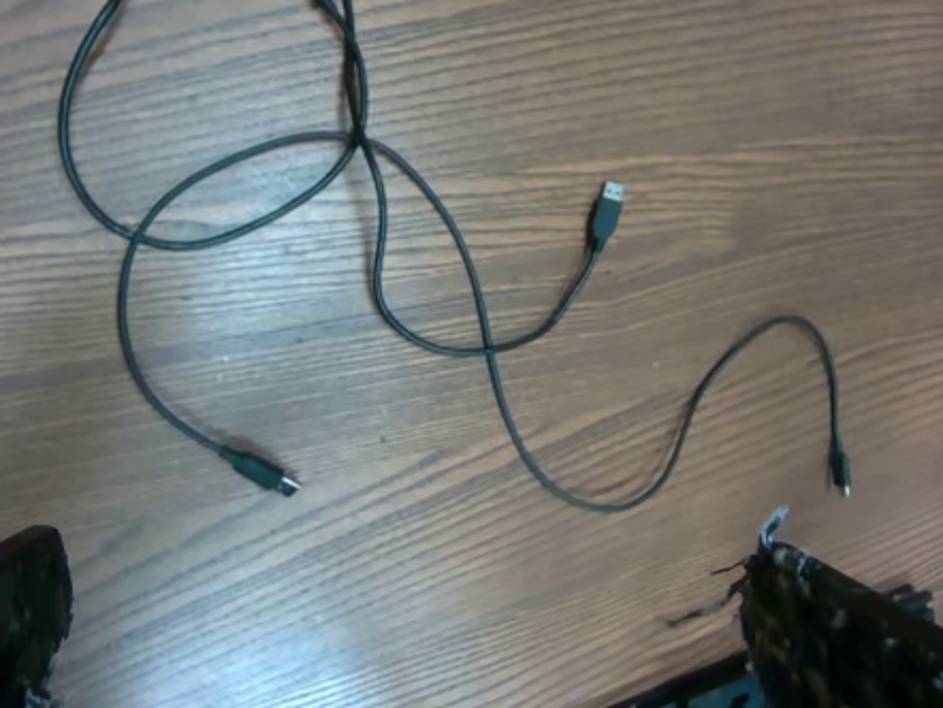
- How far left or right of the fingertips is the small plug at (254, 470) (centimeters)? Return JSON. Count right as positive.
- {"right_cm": -9.0}
